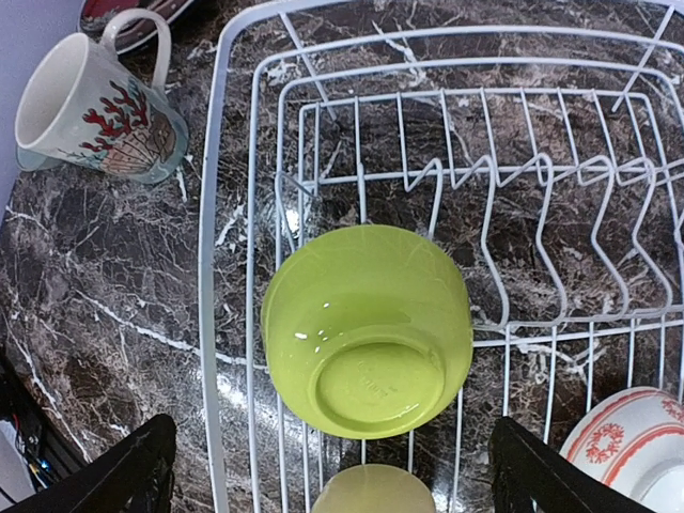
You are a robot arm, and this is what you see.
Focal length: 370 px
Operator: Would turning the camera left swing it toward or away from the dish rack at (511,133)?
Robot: away from
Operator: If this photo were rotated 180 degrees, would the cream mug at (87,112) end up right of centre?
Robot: yes
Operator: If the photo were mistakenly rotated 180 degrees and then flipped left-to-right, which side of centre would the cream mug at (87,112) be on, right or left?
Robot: left
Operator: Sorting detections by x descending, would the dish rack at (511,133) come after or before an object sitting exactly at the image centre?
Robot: before
